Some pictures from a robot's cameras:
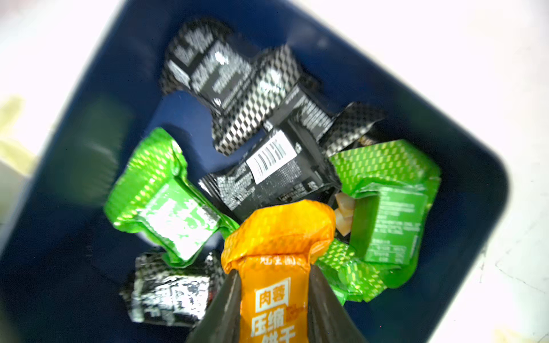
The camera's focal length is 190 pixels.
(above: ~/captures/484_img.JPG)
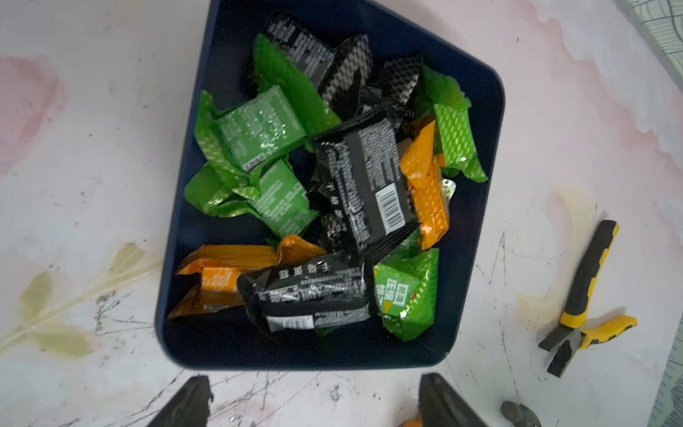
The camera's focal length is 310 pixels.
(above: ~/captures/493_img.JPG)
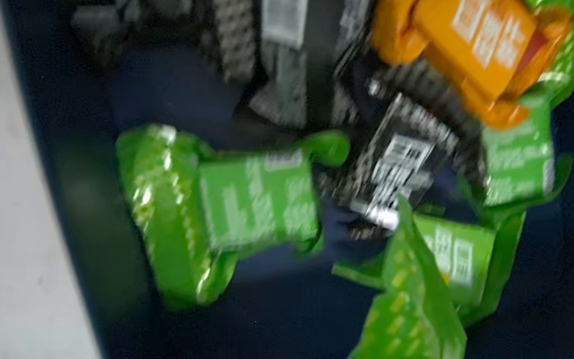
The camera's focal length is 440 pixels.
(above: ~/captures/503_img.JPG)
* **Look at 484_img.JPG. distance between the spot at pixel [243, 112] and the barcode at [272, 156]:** 3.2 centimetres
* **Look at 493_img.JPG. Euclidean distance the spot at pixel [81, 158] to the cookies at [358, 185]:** 14.9 centimetres
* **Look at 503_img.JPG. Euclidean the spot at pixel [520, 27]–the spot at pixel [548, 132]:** 4.6 centimetres
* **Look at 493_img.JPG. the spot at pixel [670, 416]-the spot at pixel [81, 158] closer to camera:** the spot at pixel [81, 158]
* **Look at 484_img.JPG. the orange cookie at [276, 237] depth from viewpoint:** 8.5 centimetres
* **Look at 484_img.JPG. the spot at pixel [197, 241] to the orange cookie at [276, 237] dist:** 6.1 centimetres
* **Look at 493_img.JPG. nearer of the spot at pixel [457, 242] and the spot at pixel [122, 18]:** the spot at pixel [122, 18]
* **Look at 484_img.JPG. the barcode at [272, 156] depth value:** 10.1 centimetres
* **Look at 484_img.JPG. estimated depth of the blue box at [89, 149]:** 9.4 centimetres
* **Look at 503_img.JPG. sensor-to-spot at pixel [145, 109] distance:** 19.3 centimetres
